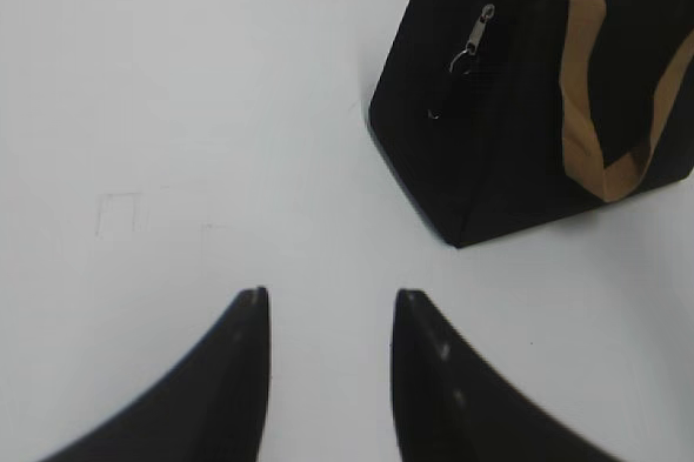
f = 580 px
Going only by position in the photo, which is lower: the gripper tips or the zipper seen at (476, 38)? the gripper tips
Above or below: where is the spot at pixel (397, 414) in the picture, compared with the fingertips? below
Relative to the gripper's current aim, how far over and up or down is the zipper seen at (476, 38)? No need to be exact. right 4 in / up 1 in
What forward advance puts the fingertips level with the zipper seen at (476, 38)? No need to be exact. 11 in
